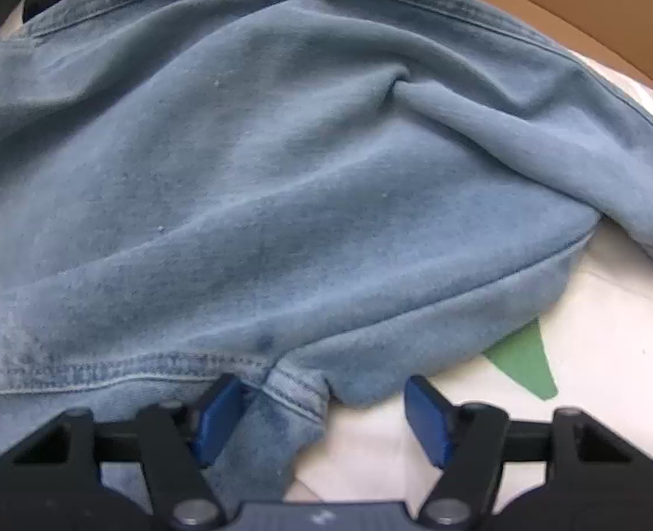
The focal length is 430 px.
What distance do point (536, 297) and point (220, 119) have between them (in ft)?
0.490

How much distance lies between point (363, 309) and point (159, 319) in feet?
0.229

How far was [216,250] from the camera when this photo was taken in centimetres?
14.3

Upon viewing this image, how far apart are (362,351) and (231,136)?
10.3 centimetres

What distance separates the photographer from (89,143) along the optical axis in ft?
0.558

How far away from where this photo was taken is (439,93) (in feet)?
0.545

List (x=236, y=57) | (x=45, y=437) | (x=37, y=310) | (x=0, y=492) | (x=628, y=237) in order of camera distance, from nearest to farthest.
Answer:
(x=0, y=492), (x=45, y=437), (x=37, y=310), (x=236, y=57), (x=628, y=237)

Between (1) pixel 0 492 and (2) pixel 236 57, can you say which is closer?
(1) pixel 0 492

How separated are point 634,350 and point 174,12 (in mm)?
295

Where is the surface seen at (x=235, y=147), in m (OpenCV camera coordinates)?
(-0.038, -0.049, 0.172)

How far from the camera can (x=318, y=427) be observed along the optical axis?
134 millimetres

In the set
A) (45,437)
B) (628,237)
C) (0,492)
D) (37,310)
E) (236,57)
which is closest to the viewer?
(0,492)

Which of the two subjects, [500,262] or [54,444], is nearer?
[54,444]

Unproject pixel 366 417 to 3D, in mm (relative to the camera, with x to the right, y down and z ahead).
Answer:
(14, 54, 145)

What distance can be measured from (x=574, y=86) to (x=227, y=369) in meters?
0.214

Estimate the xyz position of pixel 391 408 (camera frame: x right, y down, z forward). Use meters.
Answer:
(0.023, 0.050, 0.146)

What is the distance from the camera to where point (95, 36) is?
184 millimetres

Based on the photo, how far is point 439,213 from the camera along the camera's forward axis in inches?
6.32

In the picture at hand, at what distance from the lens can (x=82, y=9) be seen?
0.586 feet

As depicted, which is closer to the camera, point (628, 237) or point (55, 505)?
point (55, 505)

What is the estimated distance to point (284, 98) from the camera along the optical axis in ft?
0.579

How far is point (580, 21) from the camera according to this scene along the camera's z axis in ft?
1.218

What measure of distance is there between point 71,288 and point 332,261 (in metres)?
0.098
